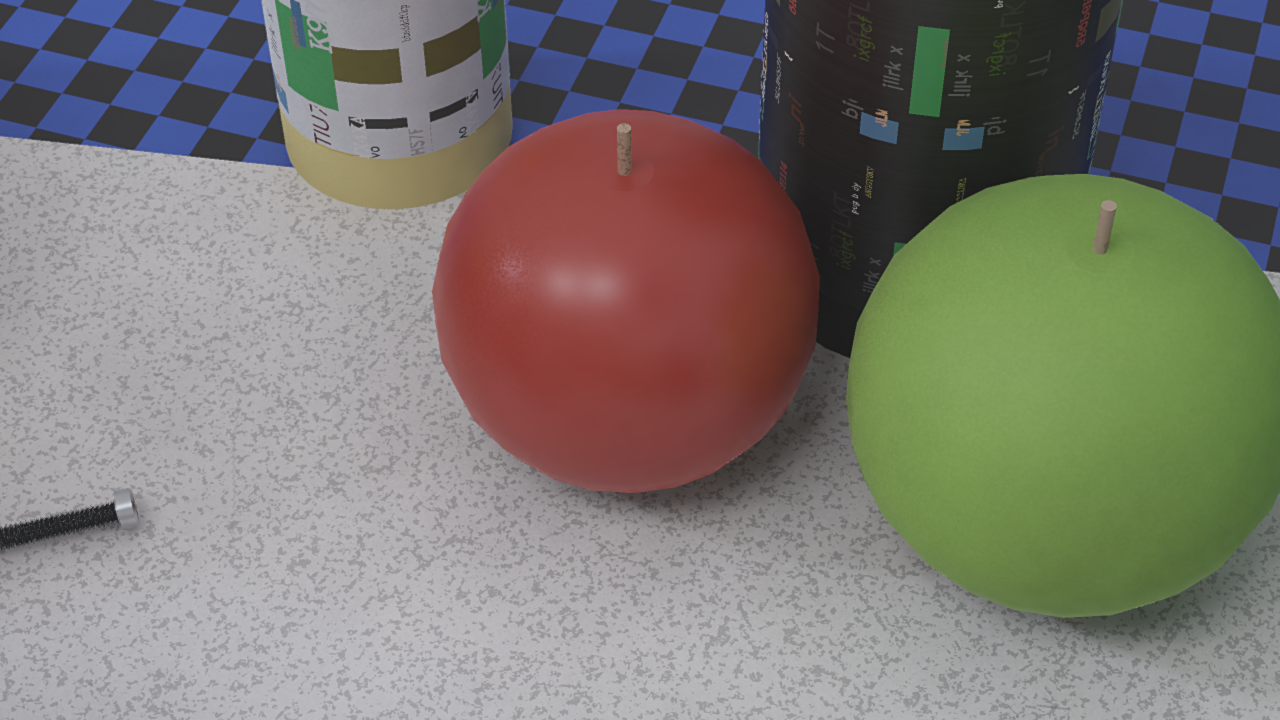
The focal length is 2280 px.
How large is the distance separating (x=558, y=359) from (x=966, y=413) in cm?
7.2

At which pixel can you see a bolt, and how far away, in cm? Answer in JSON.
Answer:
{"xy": [72, 521], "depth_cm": 43.0}

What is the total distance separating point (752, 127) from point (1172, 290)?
0.506 ft

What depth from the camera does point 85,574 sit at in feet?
1.406

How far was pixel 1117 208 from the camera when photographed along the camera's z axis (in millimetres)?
389

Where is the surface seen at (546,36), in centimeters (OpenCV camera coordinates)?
(-2.2, -7.6, 53.3)

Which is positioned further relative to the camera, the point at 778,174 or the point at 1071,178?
the point at 778,174

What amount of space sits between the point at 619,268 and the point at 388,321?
0.091 m

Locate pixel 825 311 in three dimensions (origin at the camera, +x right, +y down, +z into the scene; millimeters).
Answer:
(37, -10, 458)

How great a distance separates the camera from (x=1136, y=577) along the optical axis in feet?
1.259

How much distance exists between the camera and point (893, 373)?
1.274 ft

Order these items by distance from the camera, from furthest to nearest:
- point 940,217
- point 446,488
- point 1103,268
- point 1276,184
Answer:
point 1276,184, point 446,488, point 940,217, point 1103,268

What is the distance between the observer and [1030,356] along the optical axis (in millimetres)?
373

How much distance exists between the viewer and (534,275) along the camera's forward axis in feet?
1.303

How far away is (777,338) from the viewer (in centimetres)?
40.6

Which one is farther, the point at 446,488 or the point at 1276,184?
the point at 1276,184

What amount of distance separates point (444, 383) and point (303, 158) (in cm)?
6.8

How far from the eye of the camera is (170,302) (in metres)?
0.475
